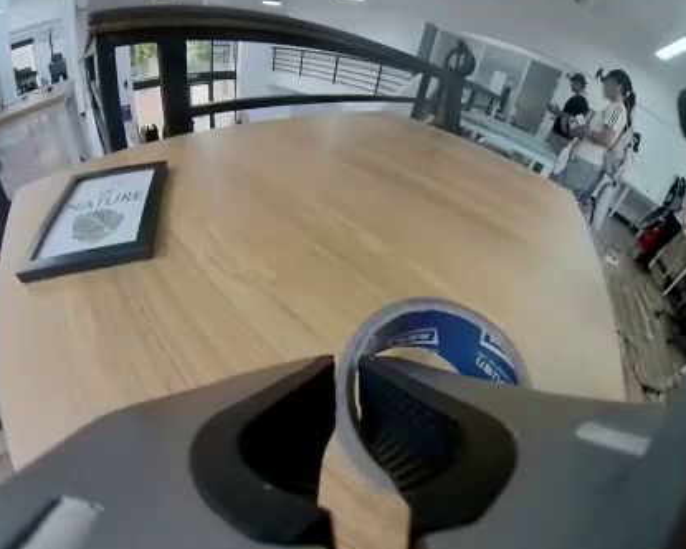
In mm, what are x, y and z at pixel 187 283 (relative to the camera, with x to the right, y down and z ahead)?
(-142, 11, 211)

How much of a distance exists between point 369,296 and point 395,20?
7.175m

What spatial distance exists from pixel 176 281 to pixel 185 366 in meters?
0.085

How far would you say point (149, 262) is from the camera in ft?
0.713

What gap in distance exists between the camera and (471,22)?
10.938 ft

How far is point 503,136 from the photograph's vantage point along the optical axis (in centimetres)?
131.9

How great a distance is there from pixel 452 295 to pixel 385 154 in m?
0.387

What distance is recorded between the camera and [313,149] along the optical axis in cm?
45.9

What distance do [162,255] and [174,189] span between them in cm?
13.6

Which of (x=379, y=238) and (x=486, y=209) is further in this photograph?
(x=486, y=209)

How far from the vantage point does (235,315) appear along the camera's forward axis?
0.653 ft

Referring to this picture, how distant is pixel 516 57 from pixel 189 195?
7609 mm

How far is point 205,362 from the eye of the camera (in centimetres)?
16.9

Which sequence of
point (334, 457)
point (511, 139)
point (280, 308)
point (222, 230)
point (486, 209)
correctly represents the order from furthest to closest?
point (511, 139) → point (486, 209) → point (222, 230) → point (280, 308) → point (334, 457)

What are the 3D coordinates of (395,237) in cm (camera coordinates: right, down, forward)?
(6.6, -4.6, 30.2)

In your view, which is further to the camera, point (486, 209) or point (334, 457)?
point (486, 209)

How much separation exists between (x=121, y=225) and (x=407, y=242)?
1.114ft

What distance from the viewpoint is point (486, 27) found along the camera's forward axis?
3260 millimetres

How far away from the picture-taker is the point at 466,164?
1.901 feet

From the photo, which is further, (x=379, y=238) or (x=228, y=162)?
(x=228, y=162)

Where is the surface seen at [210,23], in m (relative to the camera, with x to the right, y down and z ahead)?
(-0.305, -0.543, 0.352)

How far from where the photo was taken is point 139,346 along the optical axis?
16.4 centimetres

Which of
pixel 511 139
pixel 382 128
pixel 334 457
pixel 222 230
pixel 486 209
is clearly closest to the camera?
pixel 334 457
